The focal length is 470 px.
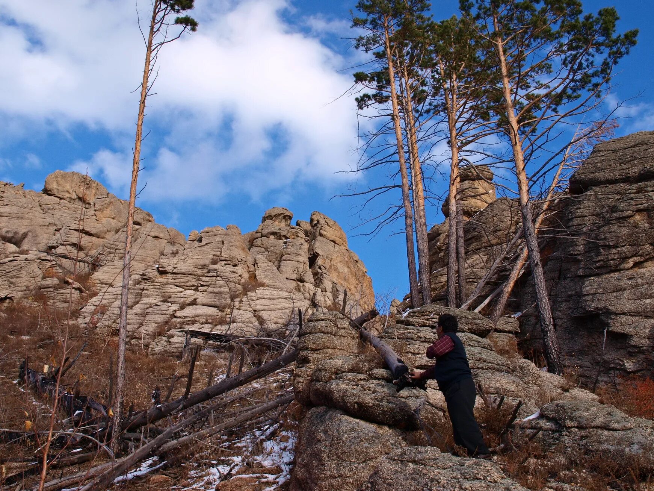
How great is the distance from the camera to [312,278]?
90.2ft

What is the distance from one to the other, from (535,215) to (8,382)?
667 inches

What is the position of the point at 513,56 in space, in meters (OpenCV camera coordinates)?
(6.47, -6.55, 16.22)

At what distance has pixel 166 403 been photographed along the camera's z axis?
9.45 meters

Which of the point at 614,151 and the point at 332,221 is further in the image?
the point at 332,221

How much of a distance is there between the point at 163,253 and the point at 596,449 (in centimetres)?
2641

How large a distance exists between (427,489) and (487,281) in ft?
40.6

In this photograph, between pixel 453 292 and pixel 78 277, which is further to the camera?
pixel 78 277

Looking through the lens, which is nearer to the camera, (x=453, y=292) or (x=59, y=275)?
(x=453, y=292)

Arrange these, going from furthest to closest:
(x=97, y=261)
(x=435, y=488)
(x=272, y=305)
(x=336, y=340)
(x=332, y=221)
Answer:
(x=332, y=221), (x=97, y=261), (x=272, y=305), (x=336, y=340), (x=435, y=488)

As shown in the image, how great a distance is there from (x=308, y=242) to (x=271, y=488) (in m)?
24.9

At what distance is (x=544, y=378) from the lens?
996 cm

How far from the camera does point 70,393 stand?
10.1m

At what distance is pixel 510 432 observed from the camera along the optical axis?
244 inches

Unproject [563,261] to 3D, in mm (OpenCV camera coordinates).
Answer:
(7332, 509, 14504)

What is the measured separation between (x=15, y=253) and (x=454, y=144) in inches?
1023

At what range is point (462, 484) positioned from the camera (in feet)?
13.9

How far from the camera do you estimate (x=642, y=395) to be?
9989mm

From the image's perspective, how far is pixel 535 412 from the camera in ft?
22.0

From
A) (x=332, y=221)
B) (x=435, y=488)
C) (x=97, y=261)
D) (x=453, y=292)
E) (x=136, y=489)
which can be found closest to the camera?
(x=435, y=488)

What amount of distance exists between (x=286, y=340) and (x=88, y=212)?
26.3 meters

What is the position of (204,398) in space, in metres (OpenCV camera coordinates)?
(-2.46, 3.08, 9.41)

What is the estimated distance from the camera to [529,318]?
14364mm
